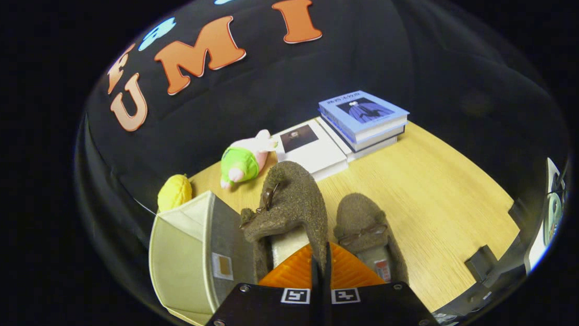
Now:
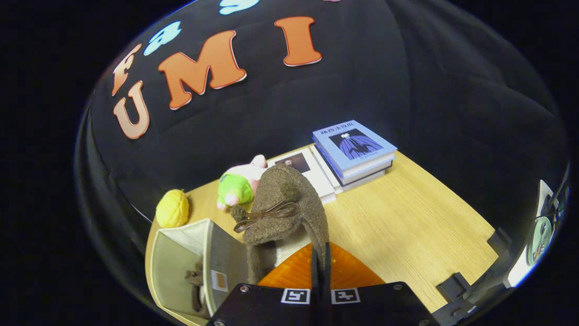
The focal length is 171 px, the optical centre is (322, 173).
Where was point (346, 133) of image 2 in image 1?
[354, 101]
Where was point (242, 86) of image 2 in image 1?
[242, 65]
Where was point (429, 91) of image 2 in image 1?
[433, 64]
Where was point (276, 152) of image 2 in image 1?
[281, 125]
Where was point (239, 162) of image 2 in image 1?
[243, 137]
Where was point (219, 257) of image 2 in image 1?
[221, 237]
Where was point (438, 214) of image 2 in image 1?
[456, 181]
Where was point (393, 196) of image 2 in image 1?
[409, 163]
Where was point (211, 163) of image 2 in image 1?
[214, 144]
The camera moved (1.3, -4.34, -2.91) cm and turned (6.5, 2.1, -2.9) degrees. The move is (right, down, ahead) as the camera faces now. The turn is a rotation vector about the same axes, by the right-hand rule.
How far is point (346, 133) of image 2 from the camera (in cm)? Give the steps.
Match in image 1: (354, 101)
Lens distortion: too large to triangulate
Estimated depth ≈ 52.3 cm
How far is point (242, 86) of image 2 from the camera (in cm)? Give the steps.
Match in image 1: (242, 65)
Lens distortion: too large to triangulate
Estimated depth ≈ 53.7 cm
